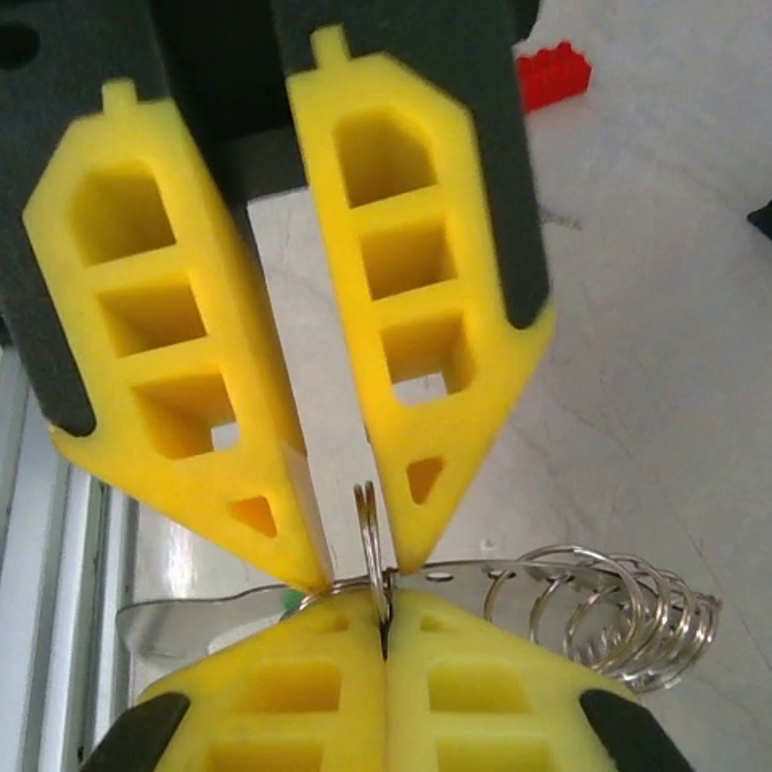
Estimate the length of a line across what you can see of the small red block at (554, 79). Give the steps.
Actual size ~ 3.5 cm
Endpoints: (543, 49), (562, 100)
Size in the image = sqrt((562 - 543)**2 + (100 - 49)**2) = 54 px
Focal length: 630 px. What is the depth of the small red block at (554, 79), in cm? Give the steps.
Depth = focal length * actual size / size in the image = 630 * 3.5 / 54 = 40.8 cm
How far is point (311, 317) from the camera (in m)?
0.36
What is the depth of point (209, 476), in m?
0.08
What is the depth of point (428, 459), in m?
0.08
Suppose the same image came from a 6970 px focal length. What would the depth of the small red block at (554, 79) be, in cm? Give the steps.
Depth = focal length * actual size / size in the image = 6970 * 3.5 / 54 = 451.8 cm
